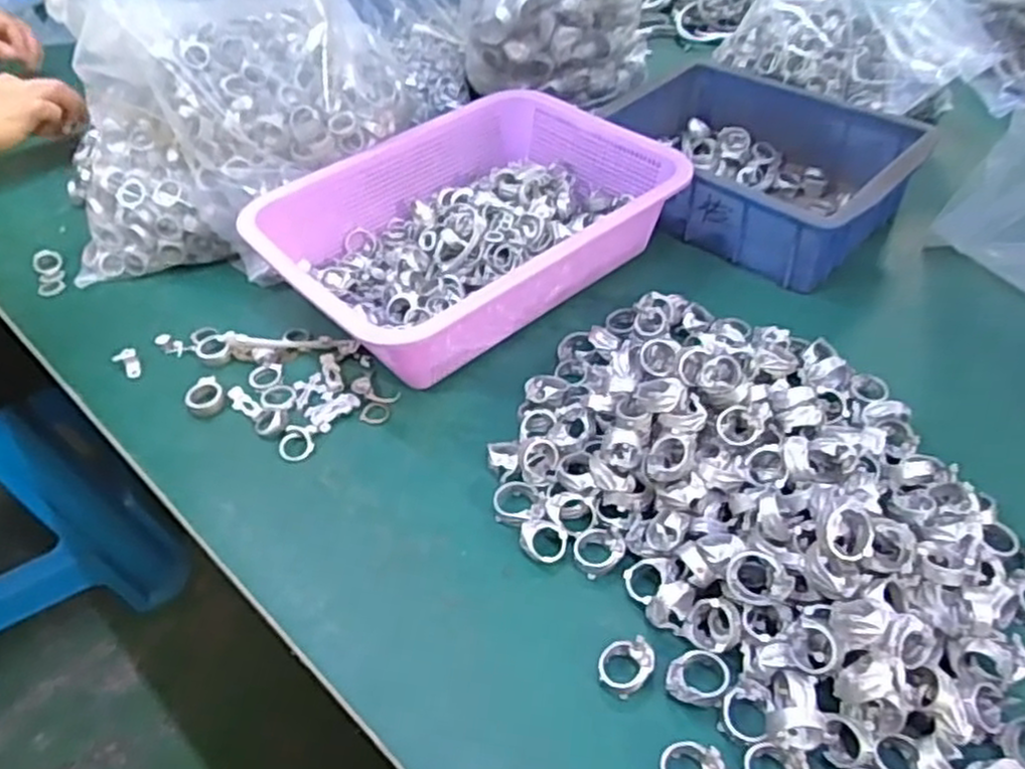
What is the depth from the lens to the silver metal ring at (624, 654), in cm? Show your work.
Opposite edges: (626, 640), (626, 698)
True span across the view ≈ 3.0 cm
Span in pixels = 698 - 640 = 58 px
Focal length ≈ 740 px
Distance from the camera = focal length · true span / span in pixels = 740 · 3.0 / 58 = 38.3 cm
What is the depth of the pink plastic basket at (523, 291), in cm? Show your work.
Opposite edges: (342, 329), (649, 137)
True span across the view ≈ 28.8 cm
Span in pixels = √((649 - 342)² + (329 - 137)²) = 362 px
Distance from the camera = focal length · true span / span in pixels = 740 · 28.8 / 362 = 58.9 cm
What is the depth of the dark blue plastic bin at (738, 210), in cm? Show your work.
Opposite edges: (607, 112), (904, 193)
True span across the view ≈ 26.9 cm
Span in pixels = √((904 - 607)² + (193 - 112)²) = 308 px
Distance from the camera = focal length · true span / span in pixels = 740 · 26.9 / 308 = 64.6 cm
